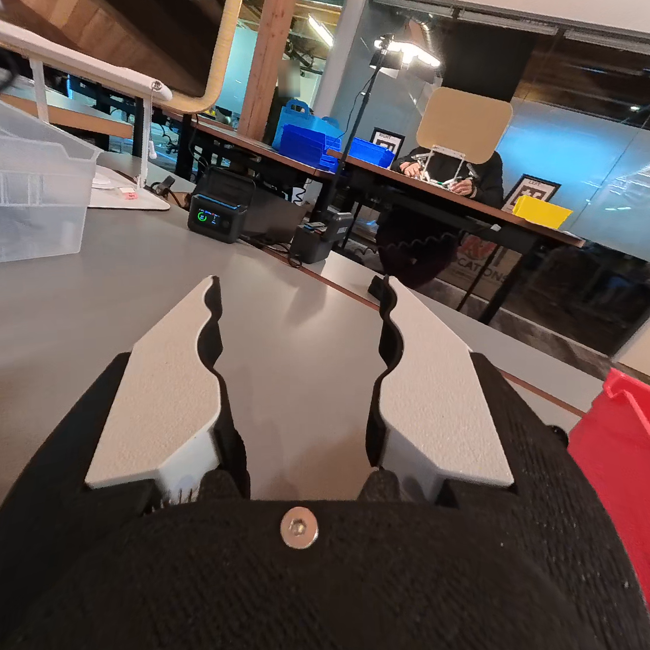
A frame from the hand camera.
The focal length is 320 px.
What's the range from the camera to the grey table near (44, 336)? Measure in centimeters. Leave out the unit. 20.0
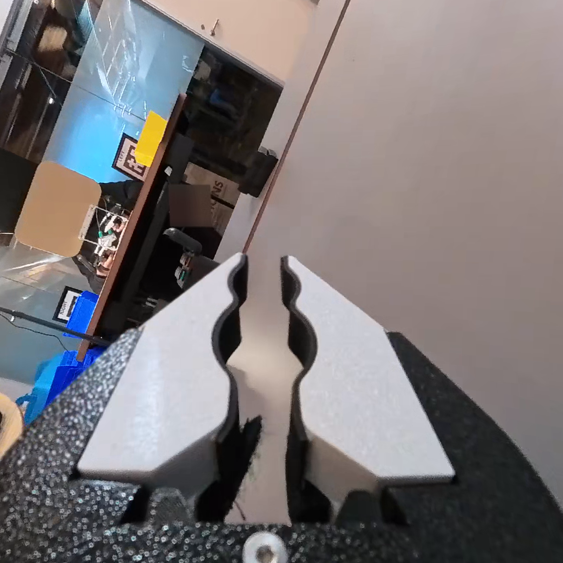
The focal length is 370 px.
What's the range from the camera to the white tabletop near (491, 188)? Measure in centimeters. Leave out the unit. 15.4
